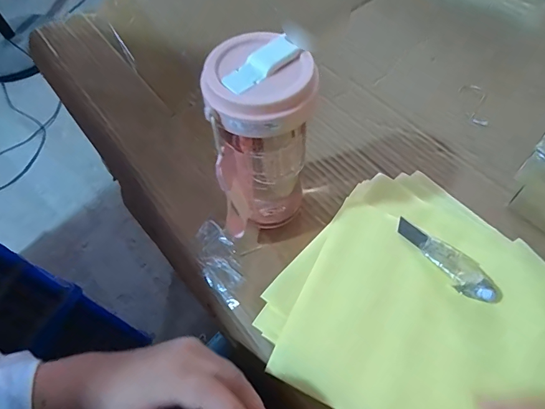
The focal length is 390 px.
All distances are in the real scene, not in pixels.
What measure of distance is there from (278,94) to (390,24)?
15.51 inches

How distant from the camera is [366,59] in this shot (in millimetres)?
529

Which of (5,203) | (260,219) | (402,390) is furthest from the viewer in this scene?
(5,203)

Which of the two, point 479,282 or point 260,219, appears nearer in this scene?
point 479,282

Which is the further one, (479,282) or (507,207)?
(507,207)

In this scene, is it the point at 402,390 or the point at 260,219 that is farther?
the point at 260,219

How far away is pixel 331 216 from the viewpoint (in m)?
0.404

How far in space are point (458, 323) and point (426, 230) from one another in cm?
9.3

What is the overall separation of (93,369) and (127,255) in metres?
0.979

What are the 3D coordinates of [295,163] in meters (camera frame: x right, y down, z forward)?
(0.021, -0.037, 0.346)

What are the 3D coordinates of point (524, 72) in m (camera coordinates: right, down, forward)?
(0.316, -0.165, 0.484)

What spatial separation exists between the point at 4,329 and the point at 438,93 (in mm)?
746

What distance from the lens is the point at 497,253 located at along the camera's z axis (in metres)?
0.367

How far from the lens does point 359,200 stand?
1.338 ft

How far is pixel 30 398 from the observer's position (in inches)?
11.85

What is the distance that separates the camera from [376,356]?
12.83 inches

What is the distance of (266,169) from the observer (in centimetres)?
33.6

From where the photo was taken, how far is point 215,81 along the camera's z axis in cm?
27.1

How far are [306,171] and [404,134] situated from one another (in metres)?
0.129

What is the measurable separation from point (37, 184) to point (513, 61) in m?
1.493

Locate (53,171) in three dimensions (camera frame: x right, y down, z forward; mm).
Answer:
(-811, -123, 1426)

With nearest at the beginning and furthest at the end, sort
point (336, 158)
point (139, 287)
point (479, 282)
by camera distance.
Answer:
point (479, 282) → point (336, 158) → point (139, 287)

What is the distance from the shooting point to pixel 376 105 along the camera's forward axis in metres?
0.485
